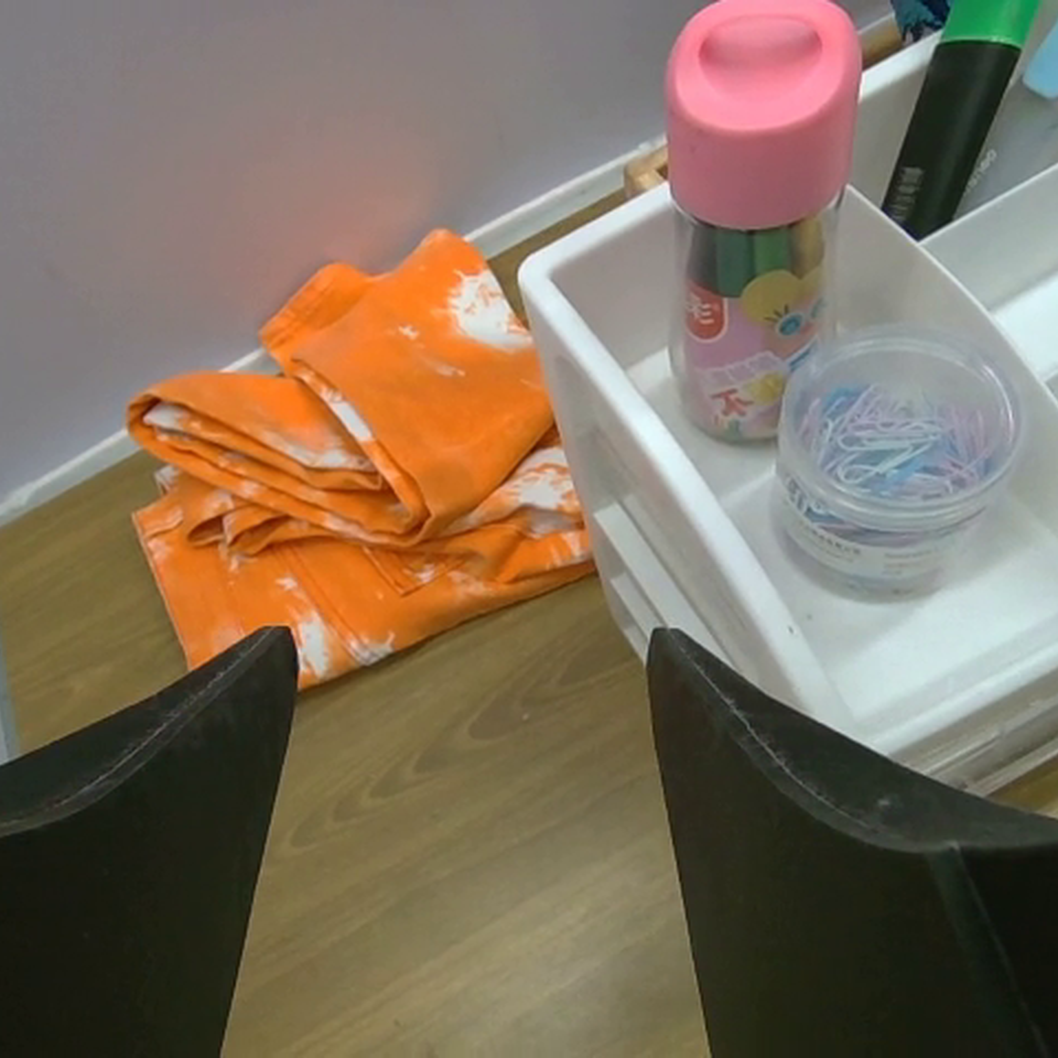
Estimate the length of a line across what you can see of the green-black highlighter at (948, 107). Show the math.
Real span ~ 2.1 cm
Edges: (920, 96), (990, 124)
Span in pixels = sqrt((990 - 920)**2 + (124 - 96)**2) = 75 px
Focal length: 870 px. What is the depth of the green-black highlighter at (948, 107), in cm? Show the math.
Distance from the camera = focal length * real span / span in pixels = 870 * 2.1 / 75 = 24.4 cm
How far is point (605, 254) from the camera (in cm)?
26.1
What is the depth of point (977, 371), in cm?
22.2
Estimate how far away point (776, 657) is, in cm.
21.4
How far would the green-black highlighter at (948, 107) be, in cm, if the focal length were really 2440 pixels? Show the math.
Distance from the camera = focal length * real span / span in pixels = 2440 * 2.1 / 75 = 68.3 cm
